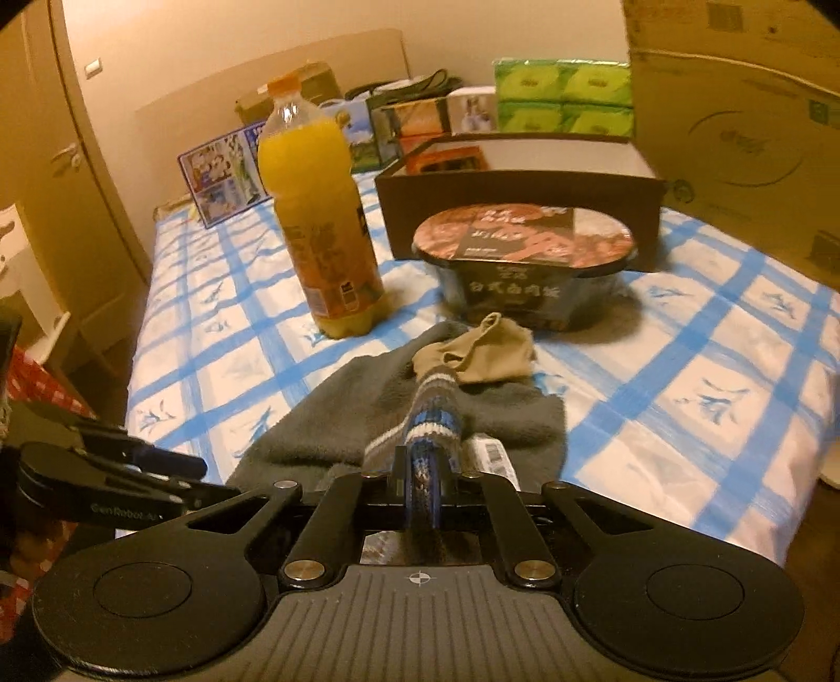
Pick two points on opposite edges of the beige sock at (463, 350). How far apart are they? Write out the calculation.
Real size ~ 10.0 cm
Edges: (413, 356), (532, 343)
Apparent size = sqrt((532 - 413)**2 + (356 - 343)**2) = 120 px
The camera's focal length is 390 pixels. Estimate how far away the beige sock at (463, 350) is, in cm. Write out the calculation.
Depth = focal length * real size / apparent size = 390 * 10.0 / 120 = 32.5 cm
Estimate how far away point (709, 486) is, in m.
0.207
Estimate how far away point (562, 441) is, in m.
0.256
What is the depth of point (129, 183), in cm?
125.4
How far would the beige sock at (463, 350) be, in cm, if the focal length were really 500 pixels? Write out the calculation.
Depth = focal length * real size / apparent size = 500 * 10.0 / 120 = 41.7 cm
